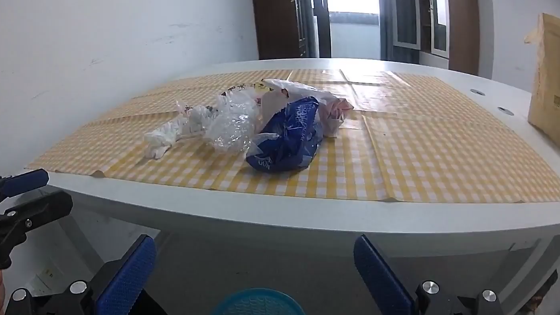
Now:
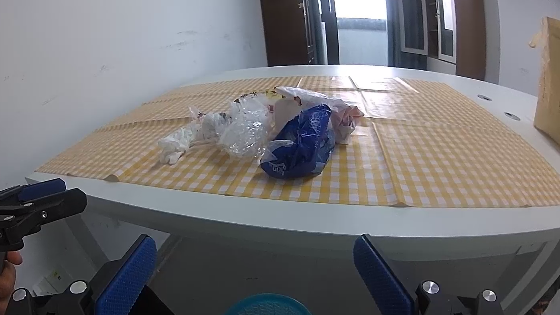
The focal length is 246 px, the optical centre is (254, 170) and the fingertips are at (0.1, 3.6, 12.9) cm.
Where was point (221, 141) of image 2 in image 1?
[207, 135]
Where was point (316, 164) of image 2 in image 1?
[303, 157]
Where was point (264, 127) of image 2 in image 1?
[251, 120]
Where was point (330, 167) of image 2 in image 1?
[317, 161]
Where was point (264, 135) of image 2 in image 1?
[251, 129]
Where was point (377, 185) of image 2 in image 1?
[367, 180]
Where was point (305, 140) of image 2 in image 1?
[292, 133]
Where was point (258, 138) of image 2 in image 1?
[244, 131]
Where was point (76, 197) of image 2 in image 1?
[62, 201]
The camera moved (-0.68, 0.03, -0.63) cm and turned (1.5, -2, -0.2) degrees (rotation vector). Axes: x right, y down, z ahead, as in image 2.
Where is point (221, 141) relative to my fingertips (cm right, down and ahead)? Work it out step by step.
Match in image 1: (207, 135)
Lens distortion: small
With the camera's turn undone = (207, 135) rotated by (-1.5, 2, 0.2) degrees = (216, 142)
Shift in x = 216 − 221 = -5 px, too small to triangulate
Depth by eye ≈ 34.4 cm
Right of the camera = (x − centre x) × depth / focal length = (221 − 254) × 34.4 / 246 = -4.6 cm
Down from the camera = (y − centre y) × depth / focal length = (141 − 170) × 34.4 / 246 = -4.1 cm
From the fingertips = (right, down, depth) − fingertips = (-4.6, -4.1, 34.4) − (0.1, 3.6, 12.9) = (-4.7, -7.7, 21.5) cm
Between the fingers? no
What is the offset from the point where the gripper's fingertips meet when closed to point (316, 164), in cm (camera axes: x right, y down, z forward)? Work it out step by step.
Match in image 1: (303, 157)
Lens distortion: small
With the camera's turn undone = (303, 157) rotated by (-1.5, 2, 0.2) degrees = (312, 164)
Shift in x = 312 − 316 = -4 px, too small to triangulate
Depth by eye ≈ 28.4 cm
Right of the camera ≈ 7.3 cm
Down from the camera ≈ -0.8 cm
From the fingertips = (right, down, depth) − fingertips = (7.3, -0.8, 28.4) − (0.1, 3.6, 12.9) = (7.2, -4.4, 15.5) cm
Between the fingers? no
